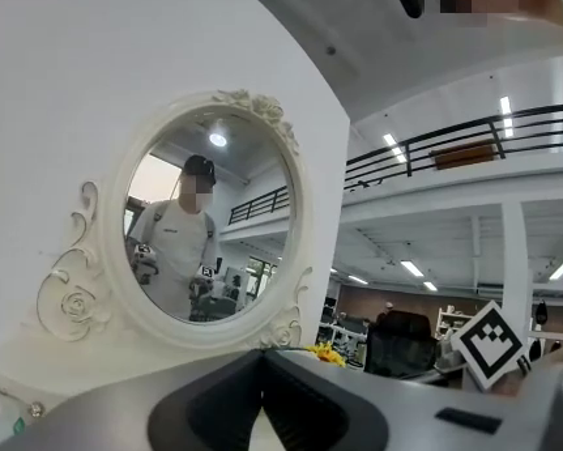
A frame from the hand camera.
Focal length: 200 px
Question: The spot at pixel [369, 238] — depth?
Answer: 3880 mm

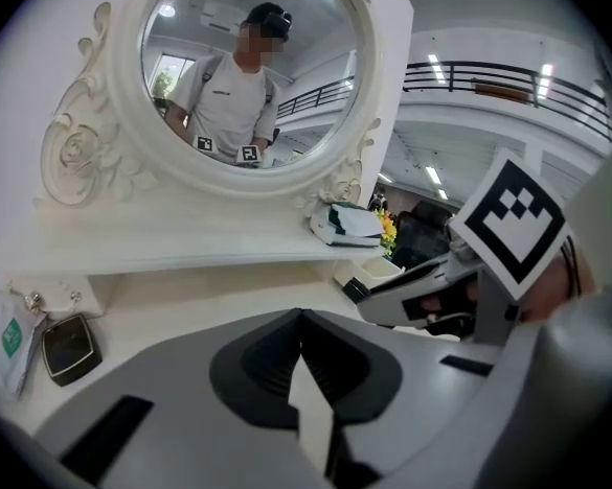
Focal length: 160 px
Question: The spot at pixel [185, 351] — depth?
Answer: 49 mm

